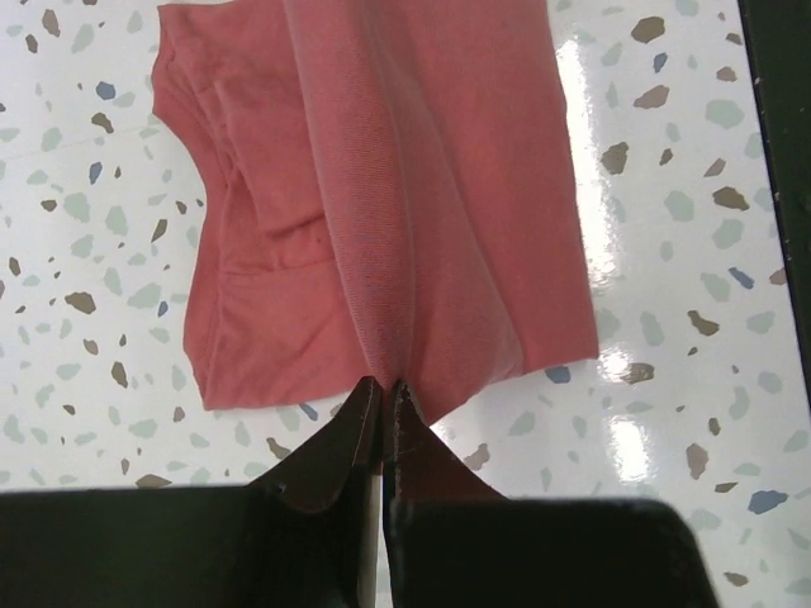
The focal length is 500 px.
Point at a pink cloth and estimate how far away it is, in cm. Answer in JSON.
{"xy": [375, 142], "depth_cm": 15.4}
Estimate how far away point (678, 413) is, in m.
0.289
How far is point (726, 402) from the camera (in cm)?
28.6
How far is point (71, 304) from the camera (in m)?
0.346
